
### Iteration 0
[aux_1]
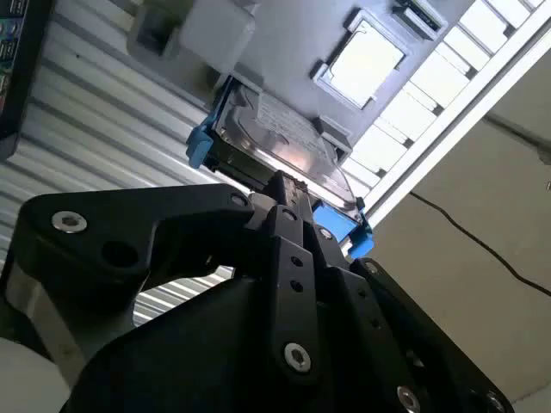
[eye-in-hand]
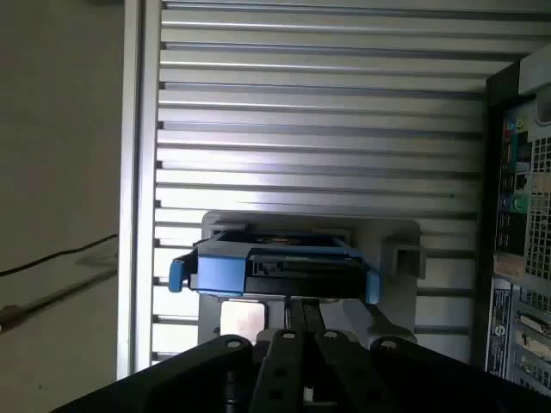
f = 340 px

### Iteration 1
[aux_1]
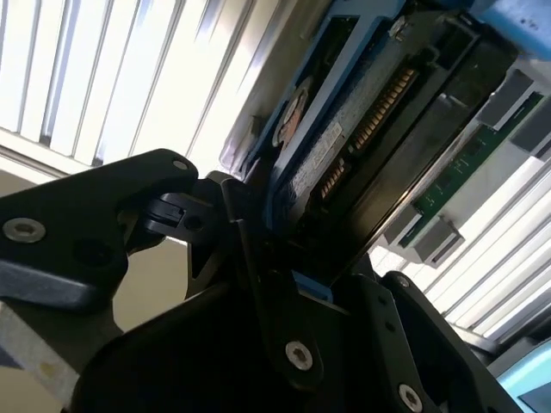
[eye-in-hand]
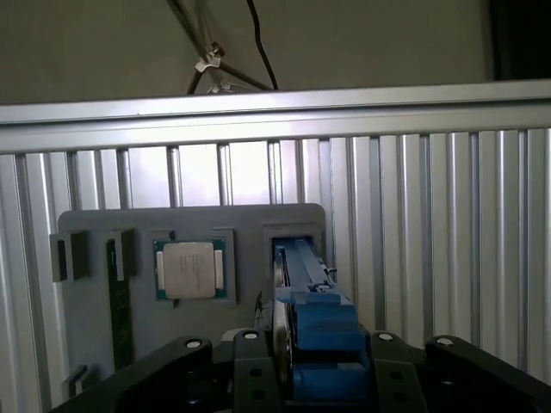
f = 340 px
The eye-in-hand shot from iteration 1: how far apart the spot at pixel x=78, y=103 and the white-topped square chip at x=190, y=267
0.155 m.

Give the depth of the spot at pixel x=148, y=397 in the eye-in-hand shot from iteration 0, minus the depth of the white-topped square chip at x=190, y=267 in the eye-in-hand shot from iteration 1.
-0.169 m.

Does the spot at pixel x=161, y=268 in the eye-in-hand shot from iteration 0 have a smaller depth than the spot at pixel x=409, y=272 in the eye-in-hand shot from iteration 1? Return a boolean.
False

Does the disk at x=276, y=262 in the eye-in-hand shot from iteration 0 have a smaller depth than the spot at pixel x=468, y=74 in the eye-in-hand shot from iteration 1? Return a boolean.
True

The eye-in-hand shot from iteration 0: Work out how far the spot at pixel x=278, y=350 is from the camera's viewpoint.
0.101 m.

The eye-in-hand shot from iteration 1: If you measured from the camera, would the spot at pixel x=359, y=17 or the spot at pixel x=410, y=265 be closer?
The spot at pixel x=410, y=265.

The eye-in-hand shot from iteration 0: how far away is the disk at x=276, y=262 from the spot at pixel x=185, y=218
0.180 m.

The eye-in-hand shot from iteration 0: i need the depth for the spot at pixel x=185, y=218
0.344 m.

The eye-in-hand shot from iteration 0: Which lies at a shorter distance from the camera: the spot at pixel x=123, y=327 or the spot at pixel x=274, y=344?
The spot at pixel x=274, y=344.

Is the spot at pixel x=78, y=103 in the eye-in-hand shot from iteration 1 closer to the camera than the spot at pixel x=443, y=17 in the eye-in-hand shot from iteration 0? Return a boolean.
True

